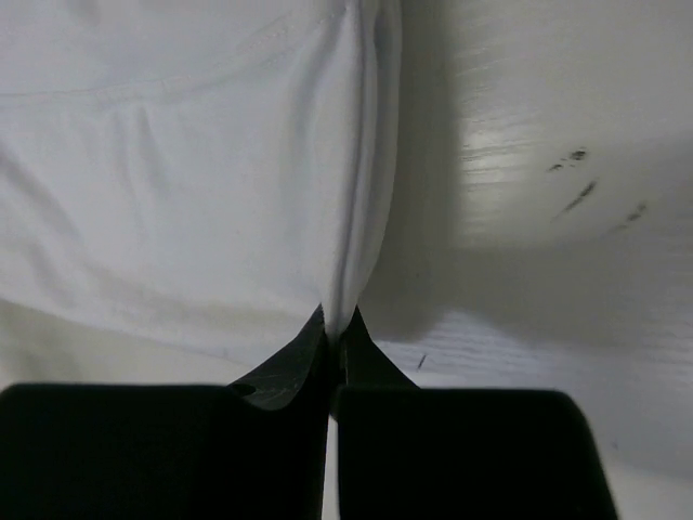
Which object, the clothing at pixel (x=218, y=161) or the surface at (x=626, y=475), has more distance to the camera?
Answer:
the clothing at pixel (x=218, y=161)
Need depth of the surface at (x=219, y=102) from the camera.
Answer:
roughly 17.0 cm
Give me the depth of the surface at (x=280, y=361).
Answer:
roughly 9.2 cm
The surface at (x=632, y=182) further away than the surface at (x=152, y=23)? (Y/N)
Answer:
N
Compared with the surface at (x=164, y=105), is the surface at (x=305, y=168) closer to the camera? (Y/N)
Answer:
Y
